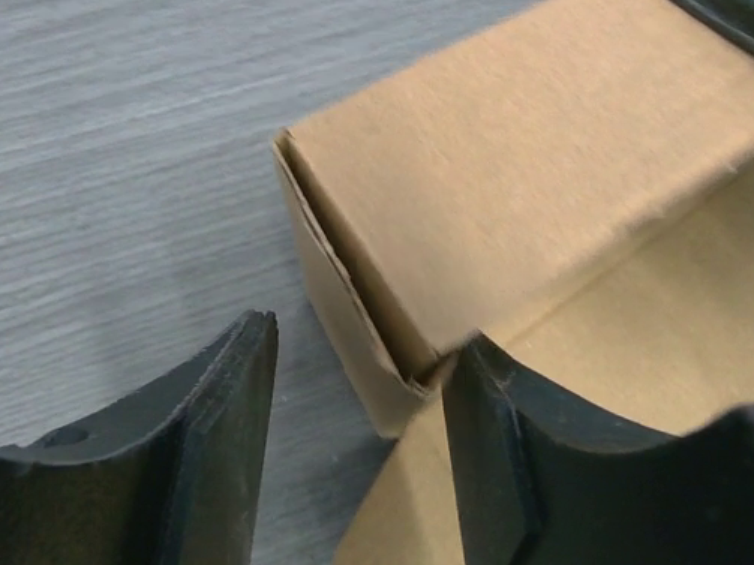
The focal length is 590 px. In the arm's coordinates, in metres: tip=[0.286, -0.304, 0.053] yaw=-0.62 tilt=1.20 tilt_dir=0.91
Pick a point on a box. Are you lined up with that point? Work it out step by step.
Box: at (463, 197)
Where the gripper would land if lowered straight down: (356, 333)
Error right in the image ≈ 0.013 m
Error up in the image ≈ 0.012 m
Image right, in the arm's axes = (cos(yaw), sin(yaw)) = (cos(-0.62), sin(-0.62)) = (0.814, -0.581)
Image up, in the arm's axes = (-sin(yaw), cos(yaw)) = (0.581, 0.814)
Move = error right × image right + error up × image up = 0.013 × (0.814, -0.581) + 0.012 × (0.581, 0.814) = (0.018, 0.002) m
Goal = tip + move = (0.286, -0.304) + (0.018, 0.002) = (0.304, -0.302) m
Distance to move = √(0.018² + 0.002²) = 0.018 m
Lined up (within 0.02 m)? 0.018 < 0.02, so yes
